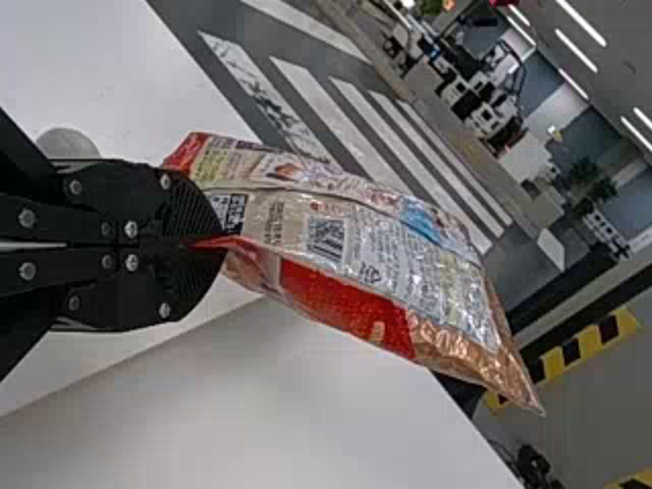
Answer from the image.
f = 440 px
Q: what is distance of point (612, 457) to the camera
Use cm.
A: Roughly 189.6 centimeters from the viewpoint.
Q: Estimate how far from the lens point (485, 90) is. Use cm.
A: Looks like 919.3 centimeters.
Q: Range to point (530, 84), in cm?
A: It's 1361.7 centimeters away.
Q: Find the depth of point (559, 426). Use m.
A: Its depth is about 2.004 meters.
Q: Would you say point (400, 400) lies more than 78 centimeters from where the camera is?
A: No.
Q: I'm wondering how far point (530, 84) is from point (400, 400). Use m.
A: They're about 15.531 meters apart.
